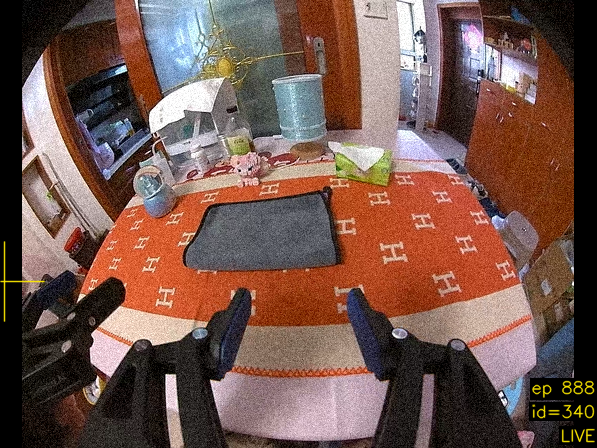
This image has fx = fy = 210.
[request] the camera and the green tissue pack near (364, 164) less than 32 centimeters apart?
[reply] nope
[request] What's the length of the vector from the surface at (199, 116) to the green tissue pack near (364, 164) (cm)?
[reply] about 55.3 centimeters
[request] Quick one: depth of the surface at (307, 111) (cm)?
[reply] about 47.6 centimeters
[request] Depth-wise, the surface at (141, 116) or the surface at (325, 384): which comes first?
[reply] the surface at (325, 384)
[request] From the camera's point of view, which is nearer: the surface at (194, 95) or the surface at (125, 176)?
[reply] the surface at (194, 95)
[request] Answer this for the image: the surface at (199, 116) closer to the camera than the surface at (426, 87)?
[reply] yep
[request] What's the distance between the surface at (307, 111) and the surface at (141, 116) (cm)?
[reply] about 213.1 centimeters
